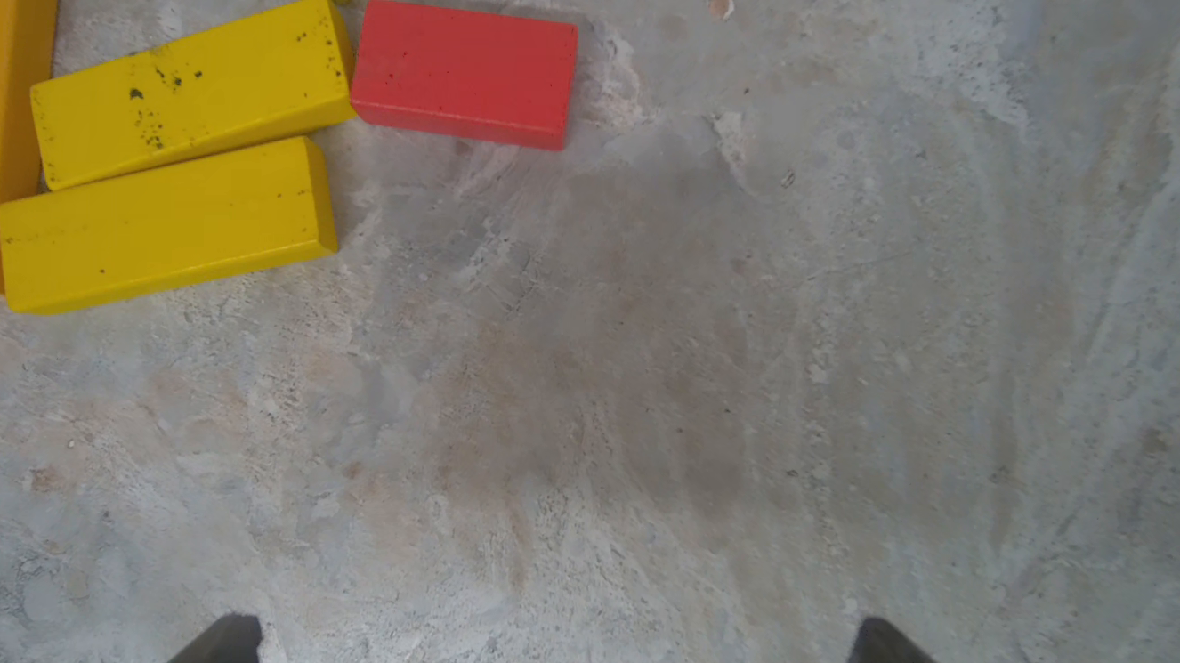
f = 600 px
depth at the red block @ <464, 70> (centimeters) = 17
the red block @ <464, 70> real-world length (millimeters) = 61
